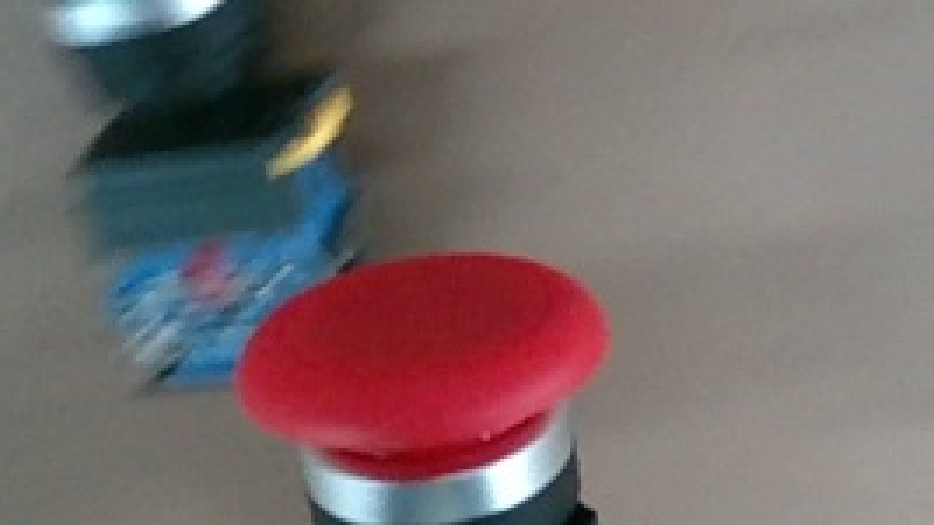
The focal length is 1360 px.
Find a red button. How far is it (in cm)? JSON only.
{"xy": [421, 369], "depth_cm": 13.3}
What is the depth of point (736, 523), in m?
0.259
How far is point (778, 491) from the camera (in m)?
0.255
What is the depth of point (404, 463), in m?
0.133
